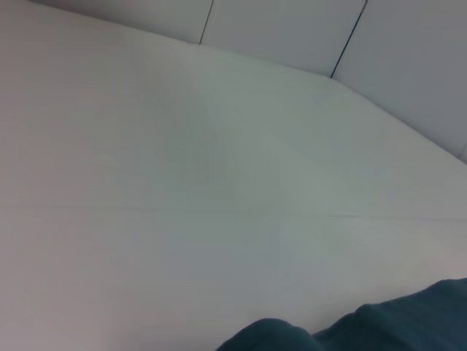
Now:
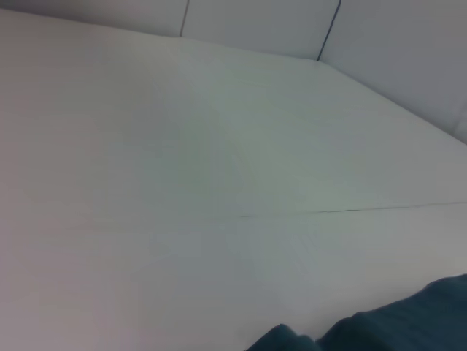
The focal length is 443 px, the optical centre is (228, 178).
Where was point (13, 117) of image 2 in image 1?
[43, 99]
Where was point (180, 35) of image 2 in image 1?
[200, 42]
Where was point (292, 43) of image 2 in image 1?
[307, 58]
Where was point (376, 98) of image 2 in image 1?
[387, 116]
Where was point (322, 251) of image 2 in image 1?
[332, 246]
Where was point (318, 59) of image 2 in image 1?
[331, 77]
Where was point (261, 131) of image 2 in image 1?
[276, 135]
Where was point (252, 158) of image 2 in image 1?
[266, 158]
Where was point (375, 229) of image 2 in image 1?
[383, 232]
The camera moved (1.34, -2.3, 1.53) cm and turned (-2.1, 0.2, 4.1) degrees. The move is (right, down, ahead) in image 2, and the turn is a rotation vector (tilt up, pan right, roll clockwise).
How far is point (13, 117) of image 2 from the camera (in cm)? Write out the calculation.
Same point in image 1: (43, 99)
Lens distortion: small
With the camera's turn undone = (43, 99) rotated by (2.1, -0.2, -4.1) degrees = (34, 96)
Shift in x = 34 − 13 = 21 px
Pixels from centre = 34 − 228 = -194 px
Depth = (focal length × move right − pixels from centre × move ahead) / shift = (443 × 1.34 − (-194) × 1.53) / 21 = (593.62 − (-296.82)) / 21 = 890.44 / 21 = 42.4 cm
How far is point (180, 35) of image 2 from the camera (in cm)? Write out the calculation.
Same point in image 1: (200, 42)
Lens distortion: small
With the camera's turn undone = (200, 42) rotated by (2.1, -0.2, -4.1) degrees = (188, 26)
Shift in y = 26 − 35 = -9 px, too small to triangulate
Depth ≈ 90.6 cm
